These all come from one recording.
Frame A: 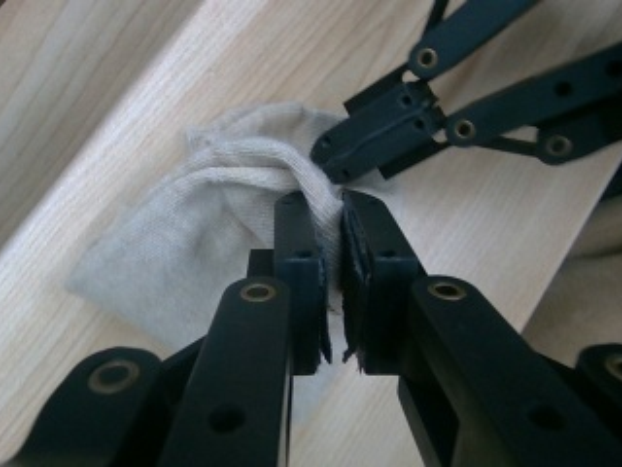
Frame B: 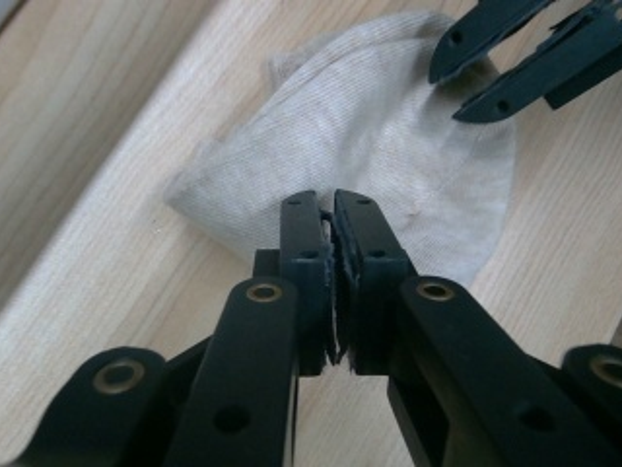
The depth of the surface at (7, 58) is 0.118 metres.
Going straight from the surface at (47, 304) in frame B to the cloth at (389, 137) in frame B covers 0.108 metres.
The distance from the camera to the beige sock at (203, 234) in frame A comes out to 0.126 metres.
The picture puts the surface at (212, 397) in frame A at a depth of 0.053 metres.
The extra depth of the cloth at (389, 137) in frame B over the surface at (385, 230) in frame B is 0.032 metres.
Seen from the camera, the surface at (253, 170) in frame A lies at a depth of 0.114 metres.
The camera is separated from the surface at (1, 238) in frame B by 0.115 metres.
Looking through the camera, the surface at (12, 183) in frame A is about 0.128 metres away.
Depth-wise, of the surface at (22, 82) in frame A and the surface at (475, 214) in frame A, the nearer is the surface at (22, 82) in frame A.
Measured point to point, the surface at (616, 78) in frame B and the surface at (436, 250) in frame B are 0.108 metres apart.
